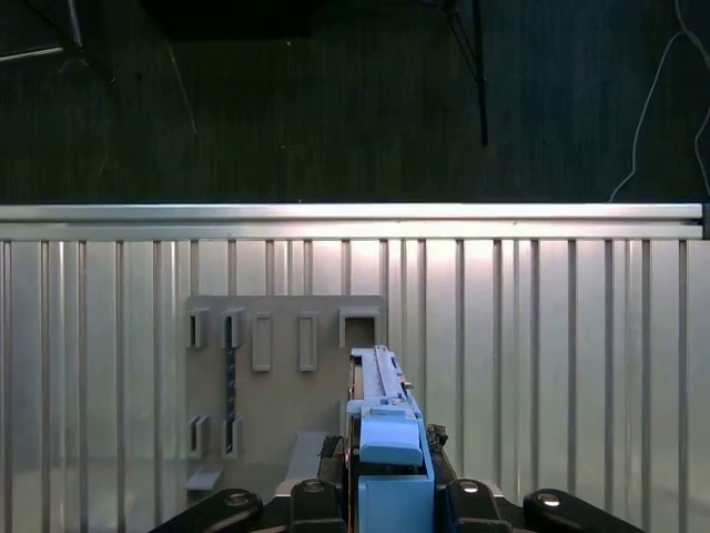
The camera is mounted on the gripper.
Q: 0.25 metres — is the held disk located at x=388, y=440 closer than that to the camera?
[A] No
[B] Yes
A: [B] Yes
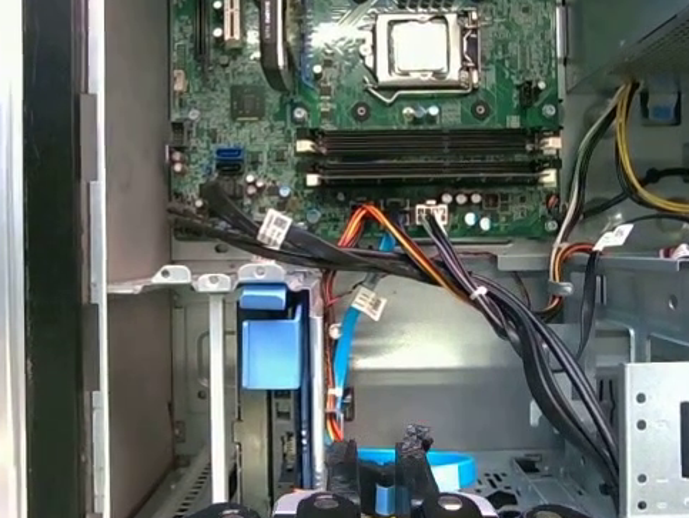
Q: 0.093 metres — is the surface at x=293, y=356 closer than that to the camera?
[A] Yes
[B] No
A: [B] No
